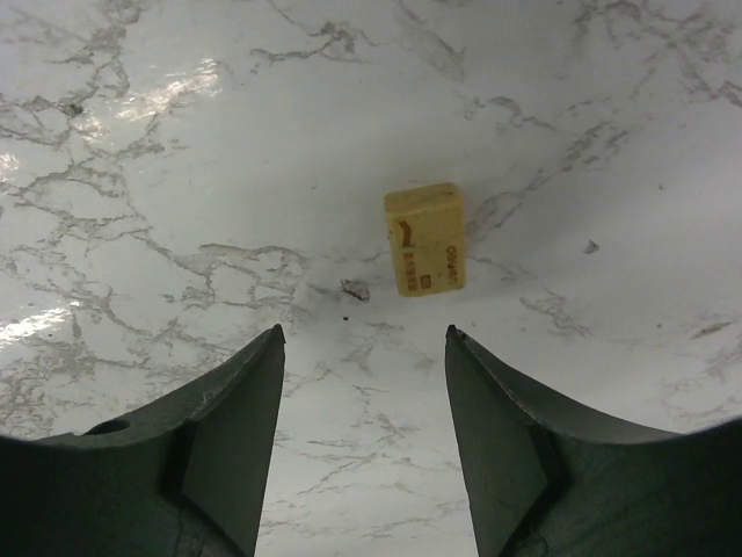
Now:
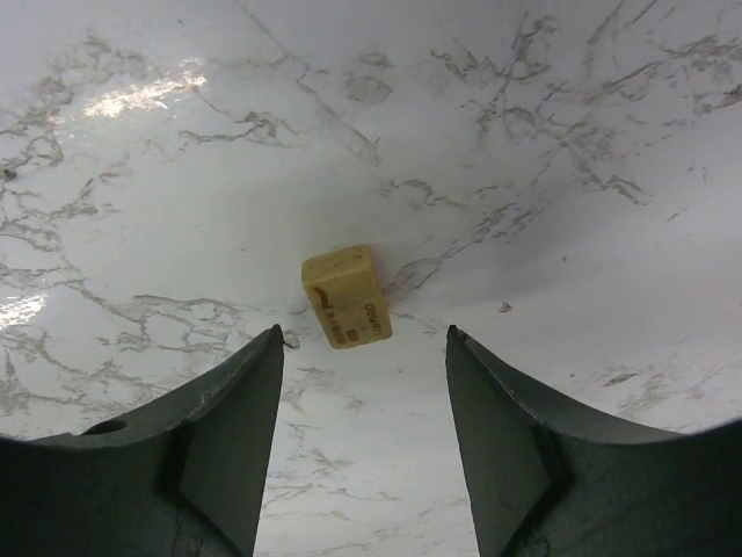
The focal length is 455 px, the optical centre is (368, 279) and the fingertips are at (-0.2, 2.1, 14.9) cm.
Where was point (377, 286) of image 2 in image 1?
[462, 225]
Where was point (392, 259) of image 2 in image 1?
[473, 193]
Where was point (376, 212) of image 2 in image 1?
[458, 138]
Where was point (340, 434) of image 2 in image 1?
[407, 397]
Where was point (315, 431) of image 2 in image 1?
[382, 394]
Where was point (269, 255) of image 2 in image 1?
[342, 193]
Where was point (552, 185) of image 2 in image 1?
[654, 96]
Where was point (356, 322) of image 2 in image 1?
[433, 266]
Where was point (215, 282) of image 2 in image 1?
[283, 227]
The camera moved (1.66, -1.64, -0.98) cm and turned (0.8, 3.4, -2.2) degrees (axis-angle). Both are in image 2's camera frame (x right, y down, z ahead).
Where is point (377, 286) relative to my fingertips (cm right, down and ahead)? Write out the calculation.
In image 1: (462, 225)
Lens distortion: small
Corrected for the turn = (462, 225) rotated by (-0.8, -3.4, 2.2) degrees = (436, 235)
Disparity in x = 436 − 377 = 59 px
Pixels from centre = 436 − 368 = 68 px
Depth = (focal length × move right − pixels from centre × move ahead) ÷ disparity = (455 × 1.66 − 68 × (-0.98)) ÷ 59 = (755.3 − (-66.64)) ÷ 59 = 821.94 ÷ 59 = 13.9 cm
Right of the camera = (x − centre x) × depth ÷ focal length = (377 − 368) × 13.9 ÷ 455 = 0.3 cm
Down from the camera = (y − centre y) × depth ÷ focal length = (286 − 279) × 13.9 ÷ 455 = 0.2 cm
From the fingertips = (right, down, depth) − fingertips = (0.3, 0.2, 13.9) − (-0.2, 2.1, 14.9) = (0.5, -1.9, -1.0) cm
Is that point where the fingertips would close? no
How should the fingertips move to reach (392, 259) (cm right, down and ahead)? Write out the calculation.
In image 1: (473, 193)
Lens distortion: small
Corrected for the turn = (473, 193) rotated by (-0.8, -3.4, 2.2) degrees = (448, 204)
Disparity in x = 448 − 392 = 56 px
Pixels from centre = 448 − 368 = 80 px
Depth = (focal length × move right − pixels from centre × move ahead) ÷ disparity = (455 × 1.66 − 80 × (-0.98)) ÷ 56 = (755.3 − (-78.4)) ÷ 56 = 833.7 ÷ 56 = 14.9 cm
Right of the camera = (x − centre x) × depth ÷ focal length = (392 − 368) × 14.9 ÷ 455 = 0.8 cm
Down from the camera = (y − centre y) × depth ÷ focal length = (259 − 279) × 14.9 ÷ 455 = -0.7 cm
From the fingertips = (right, down, depth) − fingertips = (0.8, -0.7, 14.9) − (-0.2, 2.1, 14.9) = (1.0, -2.8, 0.0) cm
Is that point where the fingertips would close? no
